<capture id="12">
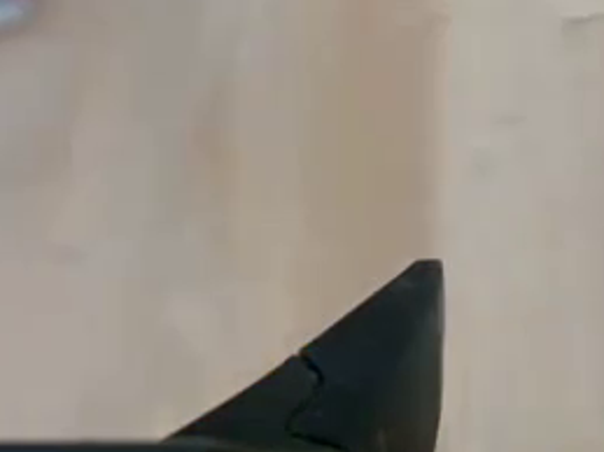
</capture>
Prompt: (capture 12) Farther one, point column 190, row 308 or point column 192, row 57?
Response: Point column 192, row 57.

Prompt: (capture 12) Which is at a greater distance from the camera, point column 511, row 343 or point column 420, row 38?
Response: Point column 420, row 38.

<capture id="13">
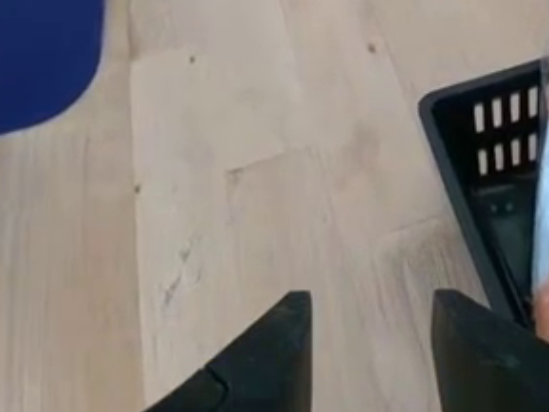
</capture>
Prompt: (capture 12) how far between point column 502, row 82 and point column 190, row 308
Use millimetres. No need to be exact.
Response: 128 mm.

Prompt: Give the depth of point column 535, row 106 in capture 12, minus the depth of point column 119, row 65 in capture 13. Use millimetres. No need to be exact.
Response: -118 mm.

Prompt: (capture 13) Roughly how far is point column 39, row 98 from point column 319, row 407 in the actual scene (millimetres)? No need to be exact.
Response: 245 mm.

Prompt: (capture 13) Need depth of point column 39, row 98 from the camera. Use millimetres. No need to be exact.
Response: 365 mm.

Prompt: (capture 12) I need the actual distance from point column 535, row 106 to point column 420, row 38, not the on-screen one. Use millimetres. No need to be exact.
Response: 52 mm.

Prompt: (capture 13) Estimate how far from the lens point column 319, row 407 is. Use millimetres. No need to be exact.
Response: 231 mm.

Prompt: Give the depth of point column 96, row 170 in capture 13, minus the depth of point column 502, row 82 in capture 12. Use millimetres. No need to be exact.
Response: 73 mm.

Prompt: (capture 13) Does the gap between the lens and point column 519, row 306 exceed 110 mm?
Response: Yes.

